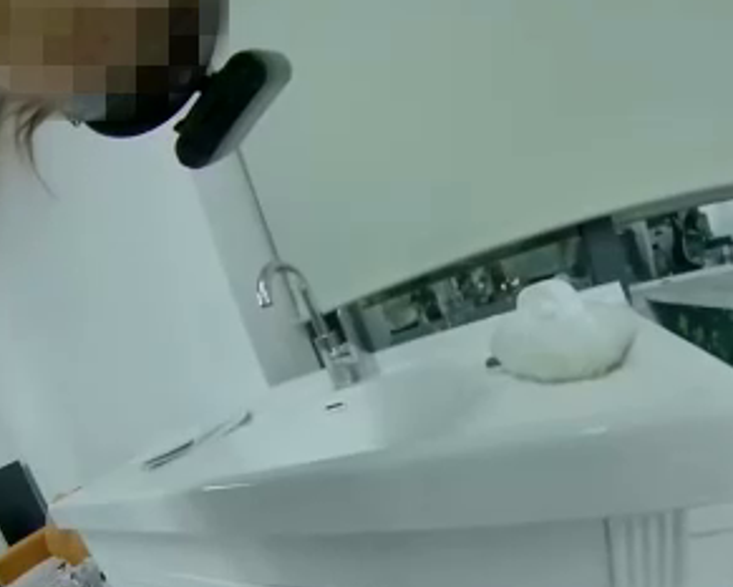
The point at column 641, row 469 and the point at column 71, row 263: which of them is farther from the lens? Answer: the point at column 71, row 263
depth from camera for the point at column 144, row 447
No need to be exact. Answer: 1.22 m
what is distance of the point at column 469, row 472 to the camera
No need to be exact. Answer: 0.17 m
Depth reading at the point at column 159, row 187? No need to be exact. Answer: 1.00 m
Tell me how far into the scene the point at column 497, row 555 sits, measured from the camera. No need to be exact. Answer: 0.20 m
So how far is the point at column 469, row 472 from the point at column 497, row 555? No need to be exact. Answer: 0.09 m
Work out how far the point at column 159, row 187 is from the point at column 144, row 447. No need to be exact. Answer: 0.90 m
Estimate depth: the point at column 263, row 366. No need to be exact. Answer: 0.91 m
